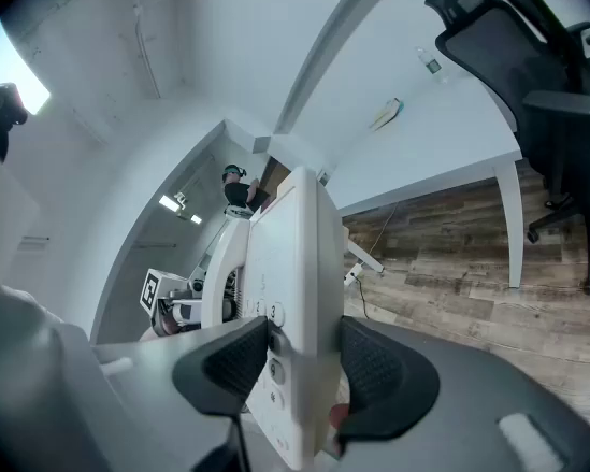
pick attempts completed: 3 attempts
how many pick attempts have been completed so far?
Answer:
3 pick attempts have been completed so far.
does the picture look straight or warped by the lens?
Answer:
warped, like a fisheye lens
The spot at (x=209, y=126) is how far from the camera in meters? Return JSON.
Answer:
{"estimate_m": 1.71}
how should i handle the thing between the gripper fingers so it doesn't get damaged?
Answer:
grip it gently, don't drop it
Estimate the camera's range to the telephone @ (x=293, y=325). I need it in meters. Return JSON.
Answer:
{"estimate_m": 0.08}
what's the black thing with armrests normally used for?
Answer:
sitting on
